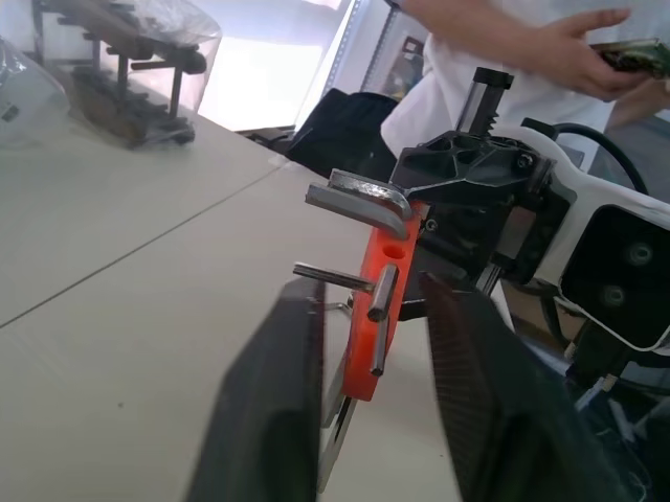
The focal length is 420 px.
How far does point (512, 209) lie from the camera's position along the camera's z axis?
15.5 cm

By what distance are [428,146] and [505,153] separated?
27mm

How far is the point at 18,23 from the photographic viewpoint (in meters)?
0.44

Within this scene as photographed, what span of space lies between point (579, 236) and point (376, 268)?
0.10 meters

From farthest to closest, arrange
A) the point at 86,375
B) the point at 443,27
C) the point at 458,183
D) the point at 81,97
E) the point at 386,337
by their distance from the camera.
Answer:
the point at 443,27 > the point at 81,97 > the point at 86,375 > the point at 458,183 > the point at 386,337

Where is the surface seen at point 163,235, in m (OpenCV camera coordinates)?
(-0.151, -0.015, 0.362)

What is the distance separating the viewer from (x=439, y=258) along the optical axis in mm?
164

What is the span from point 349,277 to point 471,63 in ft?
2.02

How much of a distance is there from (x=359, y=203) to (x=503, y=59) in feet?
1.87

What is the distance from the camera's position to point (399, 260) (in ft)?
0.31

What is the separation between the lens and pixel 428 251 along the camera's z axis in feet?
0.54

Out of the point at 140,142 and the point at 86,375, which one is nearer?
the point at 86,375

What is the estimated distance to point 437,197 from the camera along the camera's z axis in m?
0.14

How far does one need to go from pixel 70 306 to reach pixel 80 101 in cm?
30.6

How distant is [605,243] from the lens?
149mm

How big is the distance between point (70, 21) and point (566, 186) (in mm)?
499

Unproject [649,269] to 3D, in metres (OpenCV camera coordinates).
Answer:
(0.109, 0.006, 0.142)

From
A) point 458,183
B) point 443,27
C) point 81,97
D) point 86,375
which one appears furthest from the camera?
point 443,27

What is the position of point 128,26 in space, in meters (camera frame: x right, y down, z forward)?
(-0.210, -0.230, 0.412)

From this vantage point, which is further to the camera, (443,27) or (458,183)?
(443,27)

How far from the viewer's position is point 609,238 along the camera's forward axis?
0.486ft

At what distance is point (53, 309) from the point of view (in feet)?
0.82

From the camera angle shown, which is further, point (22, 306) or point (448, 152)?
point (22, 306)
